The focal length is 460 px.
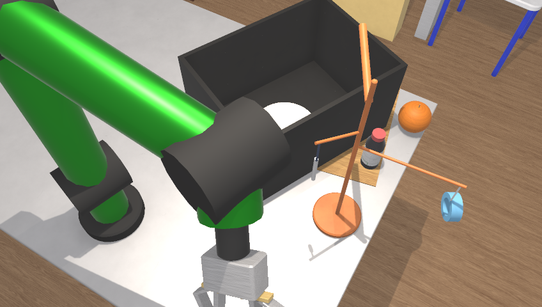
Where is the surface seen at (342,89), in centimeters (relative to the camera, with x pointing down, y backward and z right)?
(-17.4, -124.0, 19.4)

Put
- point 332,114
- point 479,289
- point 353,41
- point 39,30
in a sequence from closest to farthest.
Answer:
point 39,30 < point 332,114 < point 353,41 < point 479,289

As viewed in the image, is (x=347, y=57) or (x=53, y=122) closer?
(x=53, y=122)

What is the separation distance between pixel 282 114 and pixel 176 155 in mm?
719

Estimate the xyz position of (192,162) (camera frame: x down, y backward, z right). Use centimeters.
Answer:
(1.0, -47.7, -8.1)

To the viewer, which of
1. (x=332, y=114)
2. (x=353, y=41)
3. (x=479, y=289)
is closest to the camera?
(x=332, y=114)

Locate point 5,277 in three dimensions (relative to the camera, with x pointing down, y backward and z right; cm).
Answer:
(49.6, -183.3, -106.0)

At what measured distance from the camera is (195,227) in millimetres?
1015

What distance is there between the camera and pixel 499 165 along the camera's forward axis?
7.063 ft

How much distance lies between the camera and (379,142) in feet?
3.36

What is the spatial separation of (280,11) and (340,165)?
392mm

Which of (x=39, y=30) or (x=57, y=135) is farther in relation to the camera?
(x=57, y=135)

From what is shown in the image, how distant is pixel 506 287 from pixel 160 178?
149.1cm

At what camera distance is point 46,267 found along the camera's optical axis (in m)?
1.86

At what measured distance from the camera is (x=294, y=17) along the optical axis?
3.672 feet

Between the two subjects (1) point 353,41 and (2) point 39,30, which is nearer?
(2) point 39,30

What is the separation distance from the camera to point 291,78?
126.0 cm

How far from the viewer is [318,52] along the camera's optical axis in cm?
125.9

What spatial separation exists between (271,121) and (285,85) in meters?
0.75

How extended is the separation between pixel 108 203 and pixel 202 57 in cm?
37.5

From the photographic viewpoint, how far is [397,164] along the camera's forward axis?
1112mm

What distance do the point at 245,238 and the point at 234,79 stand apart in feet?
2.19

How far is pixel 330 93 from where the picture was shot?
123.1cm
